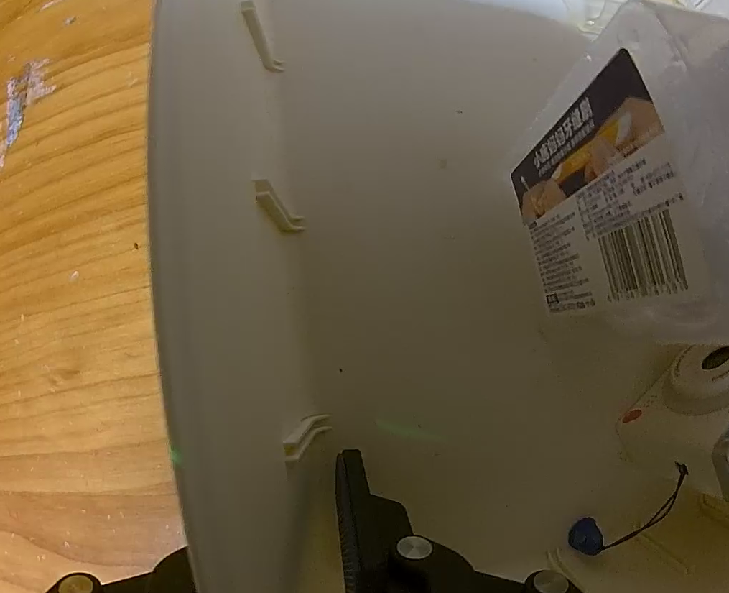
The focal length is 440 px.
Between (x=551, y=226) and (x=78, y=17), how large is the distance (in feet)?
0.699

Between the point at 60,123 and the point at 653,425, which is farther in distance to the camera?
the point at 60,123

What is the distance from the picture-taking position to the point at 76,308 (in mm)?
127

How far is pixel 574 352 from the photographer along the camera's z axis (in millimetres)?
131

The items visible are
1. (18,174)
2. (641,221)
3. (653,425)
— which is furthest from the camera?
(18,174)

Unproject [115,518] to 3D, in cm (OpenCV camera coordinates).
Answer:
(-8.6, 7.6, 12.0)

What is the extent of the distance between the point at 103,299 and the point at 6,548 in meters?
0.120

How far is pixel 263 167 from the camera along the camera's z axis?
0.108 m

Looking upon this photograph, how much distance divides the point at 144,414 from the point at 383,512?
8.5 centimetres

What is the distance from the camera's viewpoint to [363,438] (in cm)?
12.5

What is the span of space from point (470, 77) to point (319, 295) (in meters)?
0.095

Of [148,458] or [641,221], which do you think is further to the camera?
[148,458]

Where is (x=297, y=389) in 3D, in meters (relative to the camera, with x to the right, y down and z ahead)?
(-0.018, 0.025, 0.116)

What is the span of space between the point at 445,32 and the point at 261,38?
6.9cm

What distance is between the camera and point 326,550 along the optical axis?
0.372 feet

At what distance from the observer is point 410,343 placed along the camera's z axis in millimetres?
129

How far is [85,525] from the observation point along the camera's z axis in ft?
0.389

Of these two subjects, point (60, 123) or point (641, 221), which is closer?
point (641, 221)

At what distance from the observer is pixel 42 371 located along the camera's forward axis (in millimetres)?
124

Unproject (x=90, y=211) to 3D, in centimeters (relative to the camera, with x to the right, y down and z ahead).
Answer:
(-9.5, -3.3, 13.2)

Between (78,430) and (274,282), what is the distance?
0.297 feet

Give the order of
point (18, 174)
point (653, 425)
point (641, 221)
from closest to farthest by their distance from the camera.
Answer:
point (641, 221), point (653, 425), point (18, 174)

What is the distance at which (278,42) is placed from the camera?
13.8cm
